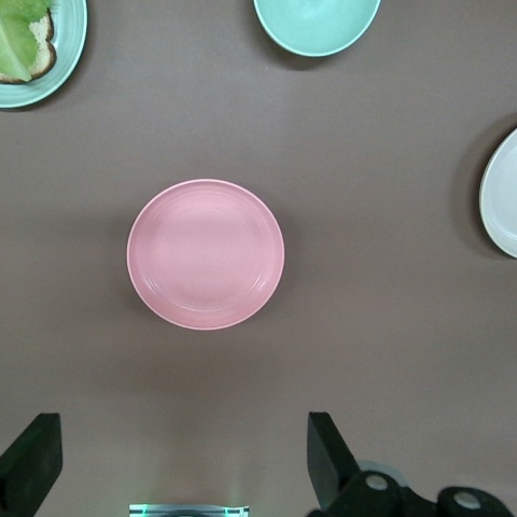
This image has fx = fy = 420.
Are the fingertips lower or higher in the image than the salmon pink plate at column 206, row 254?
lower

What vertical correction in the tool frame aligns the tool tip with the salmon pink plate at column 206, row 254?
39 millimeters up

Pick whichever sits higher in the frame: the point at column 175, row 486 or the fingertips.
the fingertips

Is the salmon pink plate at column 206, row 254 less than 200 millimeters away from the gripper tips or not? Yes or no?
no

